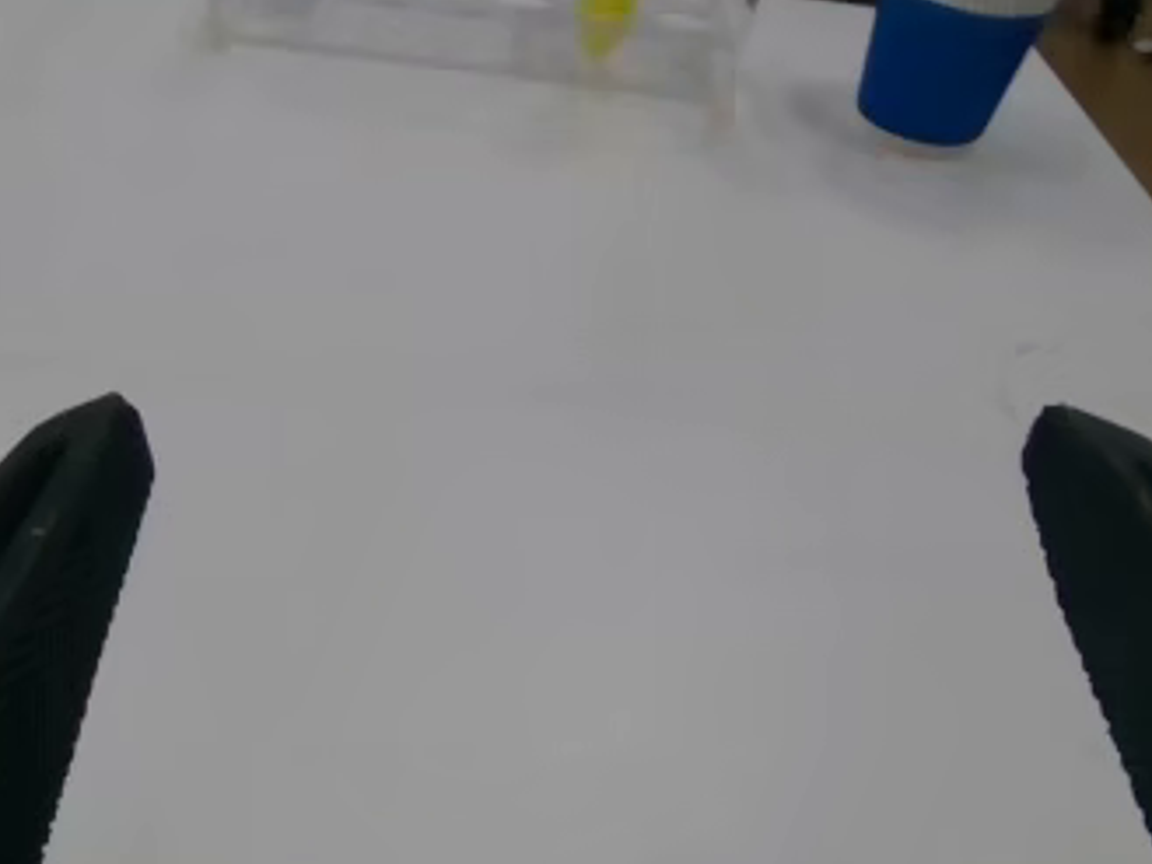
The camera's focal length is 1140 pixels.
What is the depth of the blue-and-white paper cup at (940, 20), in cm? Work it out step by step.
Actual size: about 6.4 cm
Edges: (879, 5), (1031, 43)
Apparent size = sqrt((1031 - 879)^2 + (43 - 5)^2) = 157 px
Depth = focal length * actual size / apparent size = 1140 * 6.4 / 157 = 46.5 cm
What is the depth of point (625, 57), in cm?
51.8
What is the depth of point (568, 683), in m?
0.279
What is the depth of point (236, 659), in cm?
27.3
